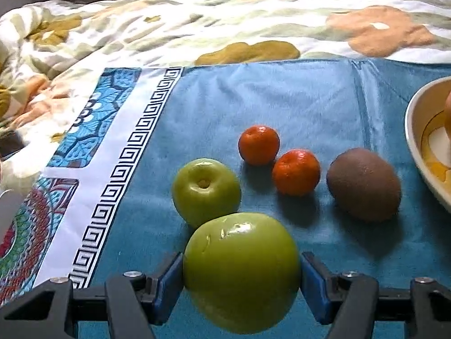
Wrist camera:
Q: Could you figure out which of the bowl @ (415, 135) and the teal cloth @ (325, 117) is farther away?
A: The teal cloth is further away.
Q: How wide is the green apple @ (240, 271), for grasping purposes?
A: Maybe 1.8 inches.
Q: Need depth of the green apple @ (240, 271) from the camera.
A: Depth: 4.6 inches.
